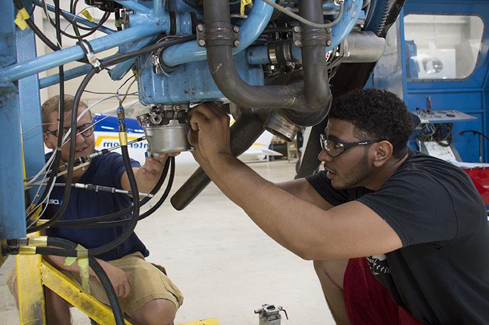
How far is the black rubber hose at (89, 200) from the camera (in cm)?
102.5
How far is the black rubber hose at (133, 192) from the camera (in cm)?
118.3
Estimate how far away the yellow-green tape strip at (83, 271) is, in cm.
100.4
